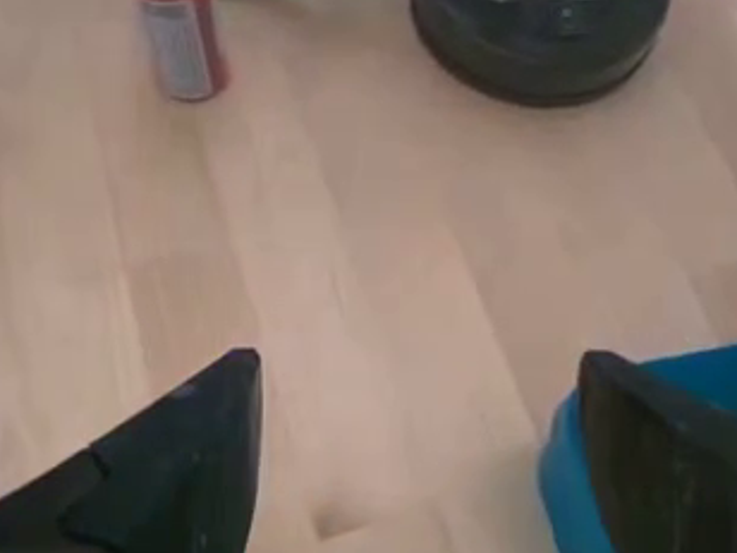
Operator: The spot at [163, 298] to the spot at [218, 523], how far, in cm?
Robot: Somewhere around 25.0 centimeters.
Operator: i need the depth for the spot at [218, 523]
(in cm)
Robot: I'd estimate 8.4 centimeters.
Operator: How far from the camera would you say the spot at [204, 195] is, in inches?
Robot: Roughly 13.6 inches.
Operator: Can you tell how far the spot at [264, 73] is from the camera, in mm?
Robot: About 374 millimeters from the camera.
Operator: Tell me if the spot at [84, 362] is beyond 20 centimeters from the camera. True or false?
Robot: true
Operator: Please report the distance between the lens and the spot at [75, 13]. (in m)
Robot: 0.381 meters.
